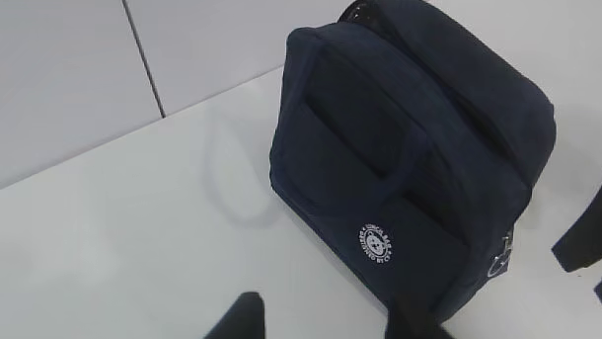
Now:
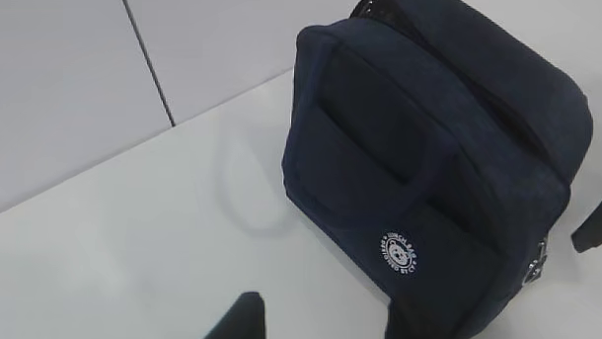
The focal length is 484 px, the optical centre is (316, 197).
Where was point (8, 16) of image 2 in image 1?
[9, 3]
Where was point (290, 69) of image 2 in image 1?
[280, 67]
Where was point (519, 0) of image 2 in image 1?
[501, 11]
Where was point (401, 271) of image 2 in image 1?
[377, 260]
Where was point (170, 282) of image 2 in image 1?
[156, 266]
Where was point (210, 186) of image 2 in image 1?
[198, 176]
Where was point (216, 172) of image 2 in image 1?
[204, 163]
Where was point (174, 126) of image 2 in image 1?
[164, 117]
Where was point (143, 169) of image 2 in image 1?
[133, 157]
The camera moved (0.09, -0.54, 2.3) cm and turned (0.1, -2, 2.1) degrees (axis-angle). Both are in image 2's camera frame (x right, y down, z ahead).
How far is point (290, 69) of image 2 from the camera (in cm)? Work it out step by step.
Match in image 1: (280, 67)
Lens distortion: small
Without the rotation = (280, 67) rotated by (-0.1, 2, -2.1) degrees = (292, 69)
Parallax in x = 292 - 290 = 2 px, too small to triangulate
Estimated depth ≈ 63.2 cm
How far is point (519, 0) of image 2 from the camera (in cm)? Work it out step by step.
Match in image 1: (501, 11)
Lens distortion: small
Without the rotation = (501, 11) rotated by (-0.1, 2, -2.1) degrees = (513, 2)
Parallax in x = 513 - 519 = -6 px, too small to triangulate
Estimated depth ≈ 69.5 cm
